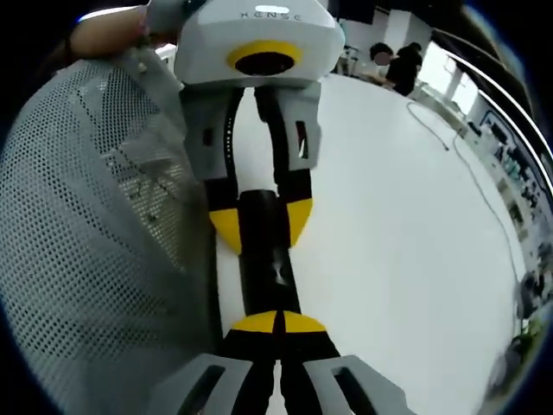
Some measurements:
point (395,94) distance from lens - 56.7 centimetres
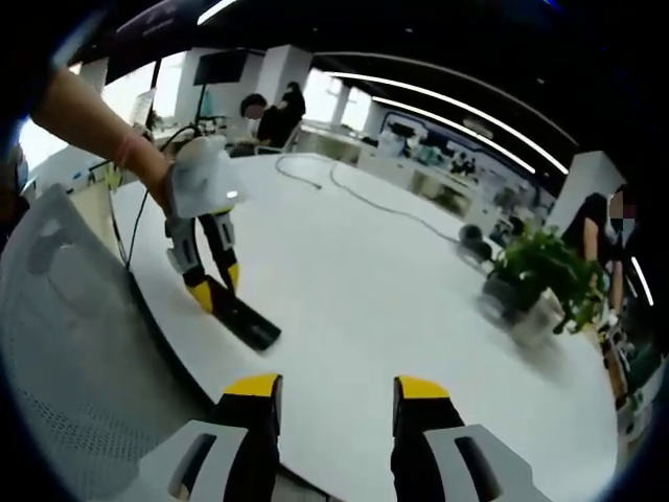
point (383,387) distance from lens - 24.2 centimetres
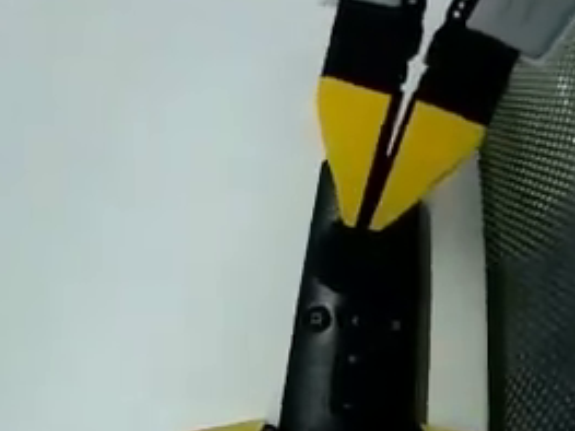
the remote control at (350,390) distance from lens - 12.5 centimetres
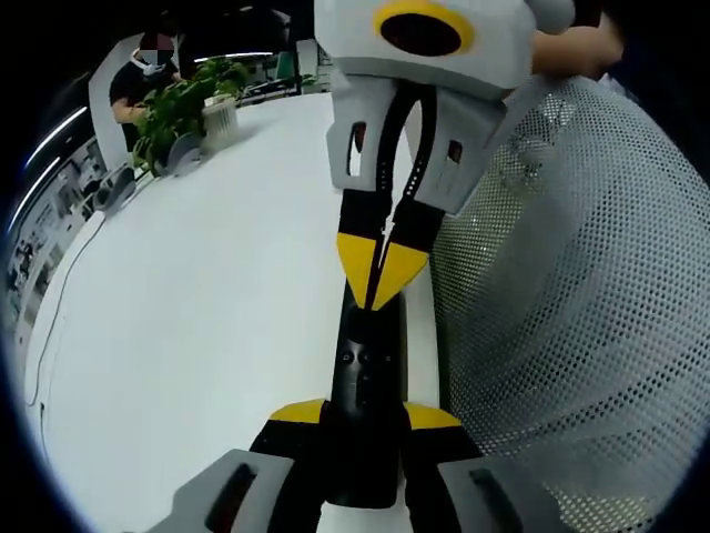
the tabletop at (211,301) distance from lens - 16.5 centimetres
